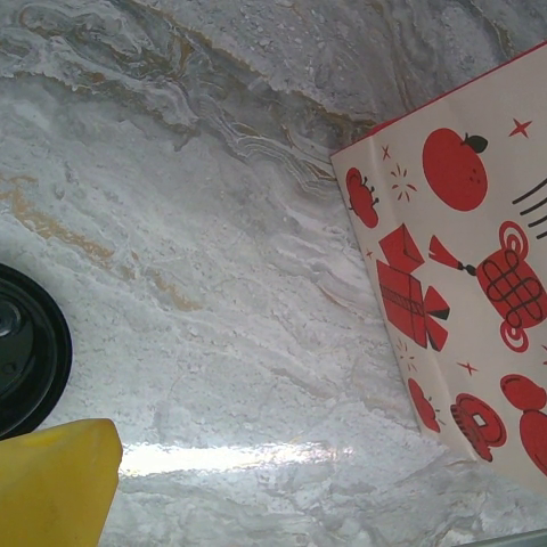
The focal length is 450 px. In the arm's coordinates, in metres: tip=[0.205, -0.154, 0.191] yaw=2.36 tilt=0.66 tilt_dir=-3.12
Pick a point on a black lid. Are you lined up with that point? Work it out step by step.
Black lid: at (17, 347)
Spot straight below the gripper: (189, 340)
Gap right in the image ≈ -0.081 m
Gap up in the image ≈ 0.003 m
Image right, in the arm's axes = (cos(yaw), sin(yaw)) = (cos(2.36), sin(2.36)) = (-0.710, 0.704)
Image up, in the arm's axes = (-sin(yaw), cos(yaw)) = (-0.704, -0.710)
Move = gap right × image right + gap up × image up = -0.081 × (-0.710, 0.704) + 0.003 × (-0.704, -0.710) = (0.055, -0.059) m
Target = tip + move = (0.205, -0.154) + (0.055, -0.059) = (0.260, -0.213) m
Distance to move = √(0.055² + (-0.059)²) = 0.081 m
Lined up (within 0.02 m)? 0.081 ≥ 0.02, so no
